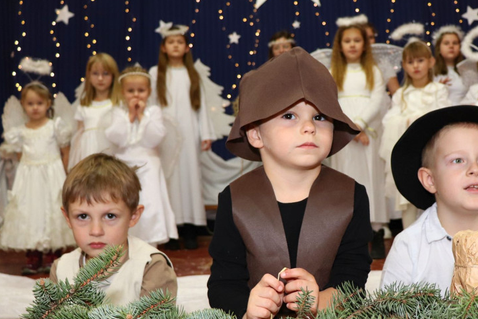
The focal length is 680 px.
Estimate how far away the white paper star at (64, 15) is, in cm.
830.5
